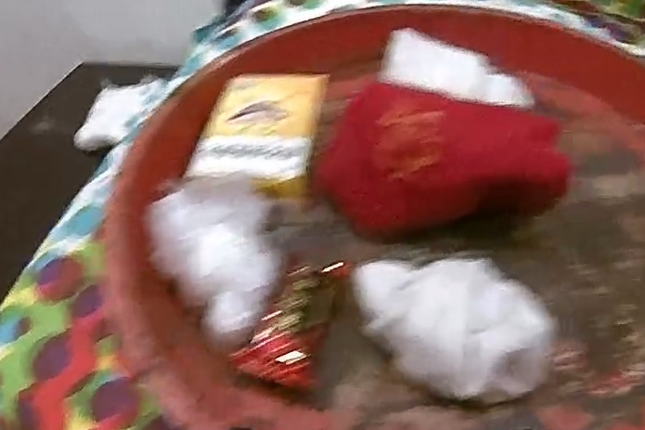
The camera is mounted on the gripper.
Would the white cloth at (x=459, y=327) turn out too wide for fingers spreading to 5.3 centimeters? Yes
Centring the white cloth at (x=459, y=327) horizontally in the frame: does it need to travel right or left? Left
